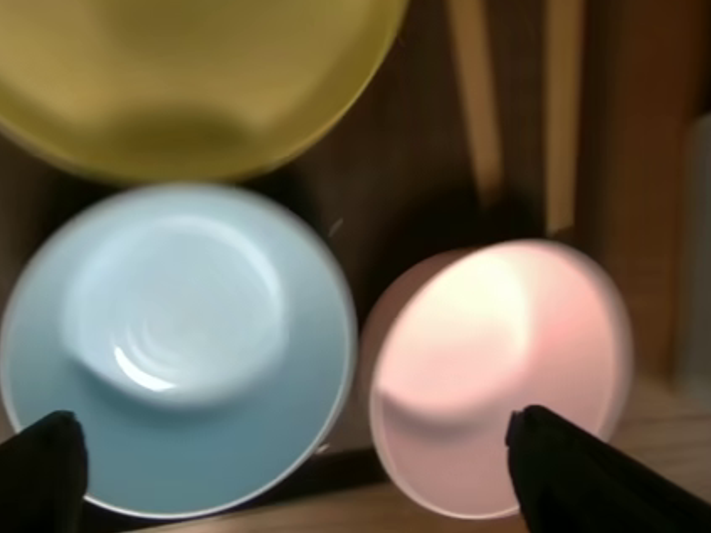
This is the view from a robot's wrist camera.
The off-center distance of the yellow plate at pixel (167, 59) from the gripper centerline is 4.9 cm to the left.
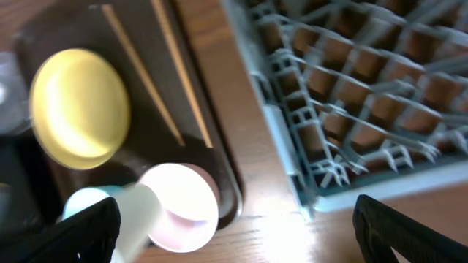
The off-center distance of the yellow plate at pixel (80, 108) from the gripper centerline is 24.8 cm to the left.
